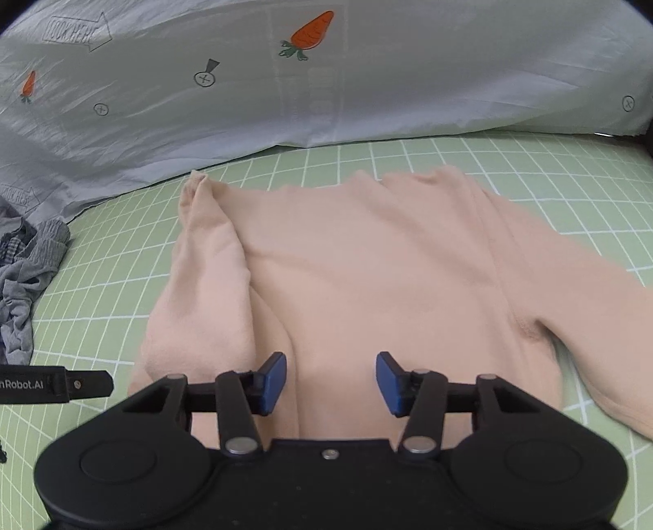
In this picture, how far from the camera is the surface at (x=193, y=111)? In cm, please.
32.6 cm
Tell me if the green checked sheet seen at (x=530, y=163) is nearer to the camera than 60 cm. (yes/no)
Yes
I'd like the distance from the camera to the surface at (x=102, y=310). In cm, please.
25.5 cm
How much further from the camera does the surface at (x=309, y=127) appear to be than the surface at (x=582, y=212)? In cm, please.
13.1 cm
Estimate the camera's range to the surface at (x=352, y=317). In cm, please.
19.4 cm
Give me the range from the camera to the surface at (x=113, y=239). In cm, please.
33.8 cm
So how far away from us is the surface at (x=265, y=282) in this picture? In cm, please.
22.2 cm
